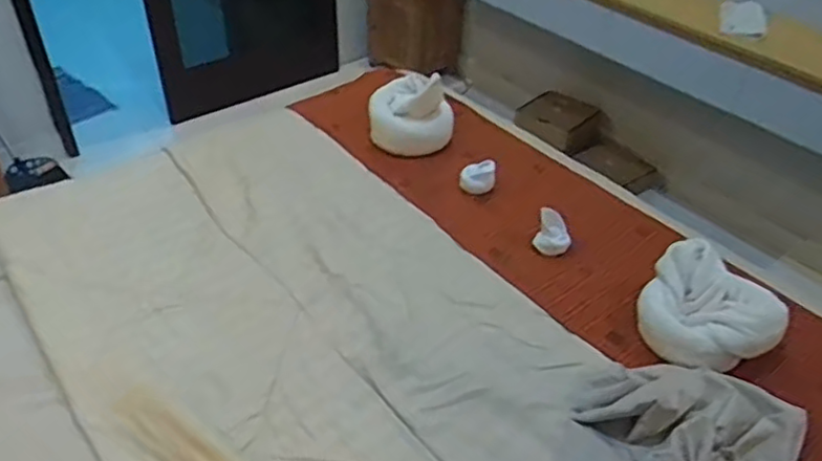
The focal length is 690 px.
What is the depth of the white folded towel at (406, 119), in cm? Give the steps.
Endpoints: (368, 114), (454, 114)
Physical span ≈ 19.1 cm
Span in pixels = 454 - 368 = 86 px
Depth = focal length * physical span / span in pixels = 690 * 19.1 / 86 = 153.2 cm
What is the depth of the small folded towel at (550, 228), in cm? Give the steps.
Endpoints: (550, 207), (550, 256)
Physical span ≈ 9.2 cm
Span in pixels = 256 - 207 = 49 px
Depth = focal length * physical span / span in pixels = 690 * 9.2 / 49 = 129.6 cm
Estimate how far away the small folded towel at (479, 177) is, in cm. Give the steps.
Endpoints: (459, 177), (496, 177)
Physical span ≈ 7.6 cm
Span in pixels = 496 - 459 = 37 px
Depth = focal length * physical span / span in pixels = 690 * 7.6 / 37 = 141.7 cm
